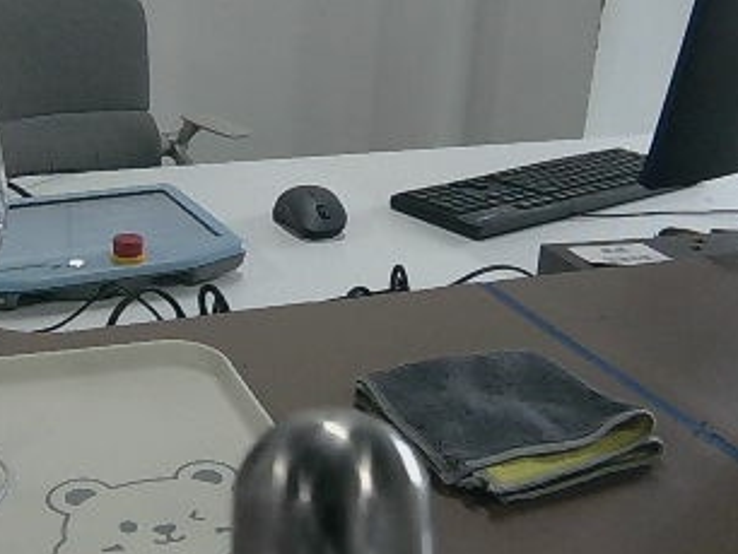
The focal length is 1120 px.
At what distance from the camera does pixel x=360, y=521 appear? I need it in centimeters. That's 11.1cm.
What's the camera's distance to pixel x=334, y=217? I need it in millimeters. Close to 1231mm.
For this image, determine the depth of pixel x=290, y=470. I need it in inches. Roughly 4.5in.
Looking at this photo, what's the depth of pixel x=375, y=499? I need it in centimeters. 11.2cm.
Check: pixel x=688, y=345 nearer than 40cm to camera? No
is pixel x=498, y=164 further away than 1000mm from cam Yes
